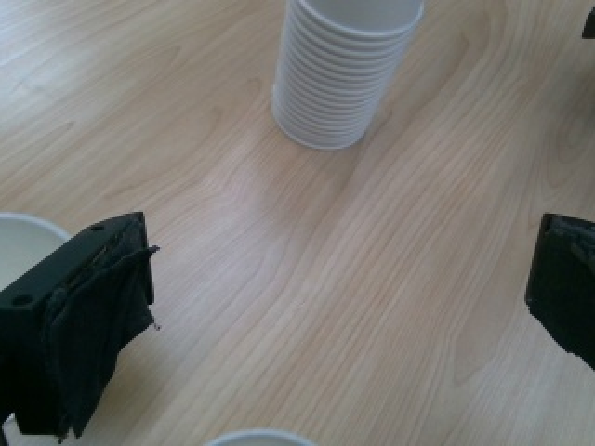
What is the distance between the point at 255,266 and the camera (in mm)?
235

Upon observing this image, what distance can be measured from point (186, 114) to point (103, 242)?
0.218 m

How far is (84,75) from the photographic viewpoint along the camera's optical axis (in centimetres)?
27.8

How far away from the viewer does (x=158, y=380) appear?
7.86 inches

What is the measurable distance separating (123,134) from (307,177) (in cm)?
12.3

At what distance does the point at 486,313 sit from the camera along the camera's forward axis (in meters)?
0.245

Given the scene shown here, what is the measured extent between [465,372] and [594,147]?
0.761 feet

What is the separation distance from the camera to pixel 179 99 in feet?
0.926

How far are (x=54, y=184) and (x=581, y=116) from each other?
0.407m

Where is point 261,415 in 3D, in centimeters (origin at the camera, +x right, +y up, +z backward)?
(-1.8, -9.6, -20.0)

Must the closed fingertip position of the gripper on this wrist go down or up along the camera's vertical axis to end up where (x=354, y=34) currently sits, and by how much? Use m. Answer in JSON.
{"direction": "up", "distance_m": 0.102}

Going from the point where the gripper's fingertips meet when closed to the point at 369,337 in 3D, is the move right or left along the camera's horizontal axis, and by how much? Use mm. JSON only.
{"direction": "right", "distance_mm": 31}

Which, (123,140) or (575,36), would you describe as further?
(575,36)

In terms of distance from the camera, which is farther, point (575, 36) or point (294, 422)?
point (575, 36)

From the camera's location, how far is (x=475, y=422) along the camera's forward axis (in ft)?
0.705

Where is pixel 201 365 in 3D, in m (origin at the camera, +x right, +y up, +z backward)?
(-0.049, -0.073, -0.206)

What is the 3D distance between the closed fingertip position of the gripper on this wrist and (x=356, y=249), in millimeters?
140

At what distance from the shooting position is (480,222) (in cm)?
27.6

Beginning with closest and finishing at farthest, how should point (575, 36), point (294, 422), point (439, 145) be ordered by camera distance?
point (294, 422)
point (439, 145)
point (575, 36)

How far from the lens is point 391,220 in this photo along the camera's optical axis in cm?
26.5

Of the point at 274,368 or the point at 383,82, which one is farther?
the point at 383,82

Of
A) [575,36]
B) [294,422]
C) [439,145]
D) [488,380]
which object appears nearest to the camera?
[294,422]

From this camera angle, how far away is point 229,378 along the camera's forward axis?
0.674ft

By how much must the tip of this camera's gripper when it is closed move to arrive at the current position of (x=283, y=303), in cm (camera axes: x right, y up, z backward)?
(-1.7, -3.8, -11.4)

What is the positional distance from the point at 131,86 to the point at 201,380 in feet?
0.665

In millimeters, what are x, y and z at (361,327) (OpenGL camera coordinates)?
(36, -59, -229)

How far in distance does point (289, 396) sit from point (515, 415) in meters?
0.126
